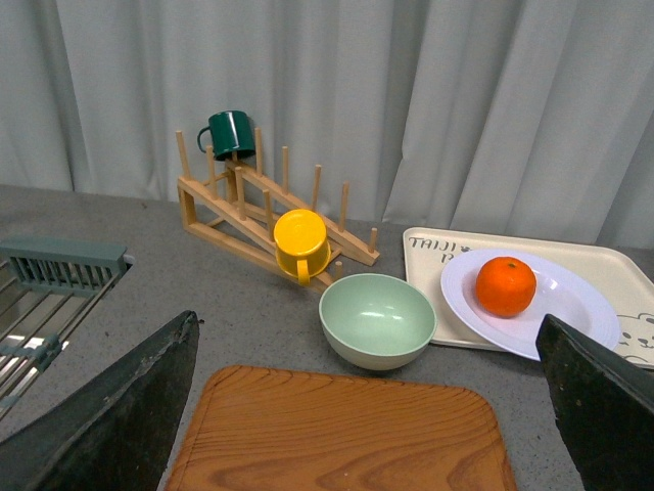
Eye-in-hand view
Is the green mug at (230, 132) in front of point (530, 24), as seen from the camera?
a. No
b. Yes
a
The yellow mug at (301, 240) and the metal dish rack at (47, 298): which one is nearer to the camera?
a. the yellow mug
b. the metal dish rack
a
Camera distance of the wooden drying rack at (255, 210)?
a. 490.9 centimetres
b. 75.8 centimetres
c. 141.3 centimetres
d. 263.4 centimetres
b
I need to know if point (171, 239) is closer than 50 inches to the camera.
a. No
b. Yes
b
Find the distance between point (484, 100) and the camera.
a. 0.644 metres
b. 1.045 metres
a
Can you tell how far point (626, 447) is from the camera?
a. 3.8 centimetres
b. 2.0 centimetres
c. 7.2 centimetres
c
